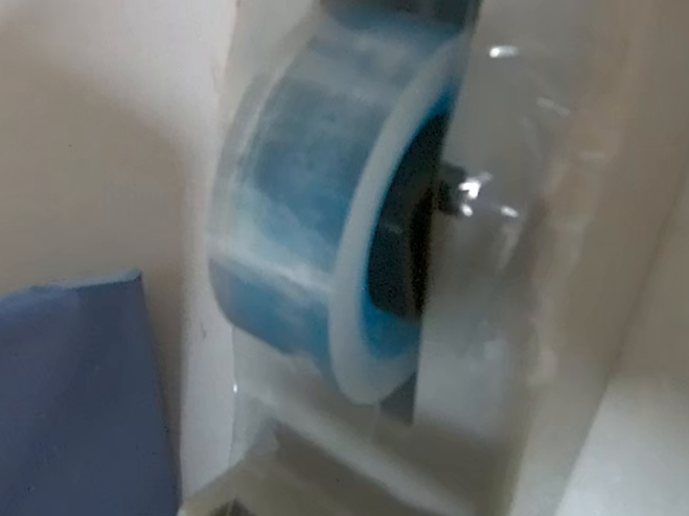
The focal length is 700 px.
The distance between the camera and the surface at (x=386, y=26) comes out to 8.3 cm.
Of the surface at (x=328, y=198) and the surface at (x=26, y=353), the camera is farther from the surface at (x=26, y=353).
The surface at (x=563, y=344) sits 9.1 cm from the camera.
